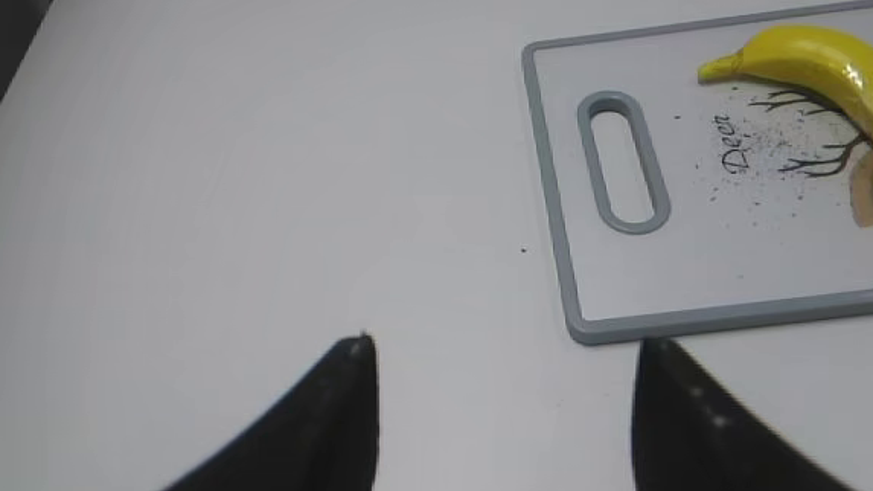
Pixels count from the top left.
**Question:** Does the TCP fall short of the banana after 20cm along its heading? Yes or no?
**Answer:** yes

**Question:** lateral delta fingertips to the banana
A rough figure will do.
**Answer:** right: 19cm

